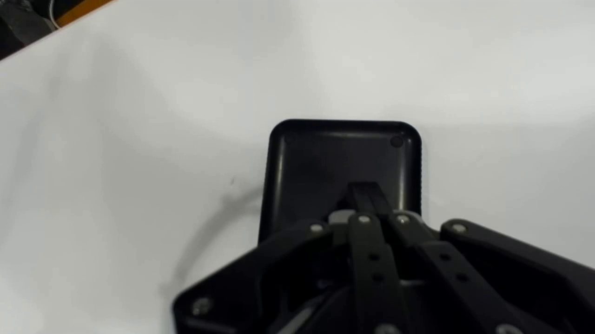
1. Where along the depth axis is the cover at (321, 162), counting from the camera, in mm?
187
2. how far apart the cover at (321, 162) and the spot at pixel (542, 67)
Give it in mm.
132
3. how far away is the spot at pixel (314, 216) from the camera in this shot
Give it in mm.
182
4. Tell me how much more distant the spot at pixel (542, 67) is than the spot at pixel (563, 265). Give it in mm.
87
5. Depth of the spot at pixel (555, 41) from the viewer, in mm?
188
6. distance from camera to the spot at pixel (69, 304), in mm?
205
